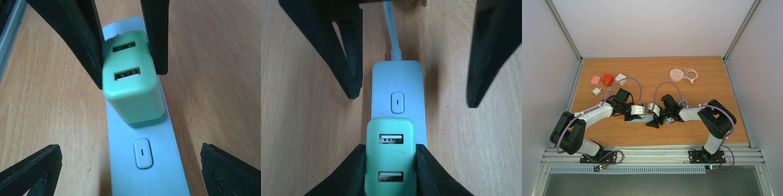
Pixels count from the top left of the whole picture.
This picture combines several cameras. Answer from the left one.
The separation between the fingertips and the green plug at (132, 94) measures 0.043 m.
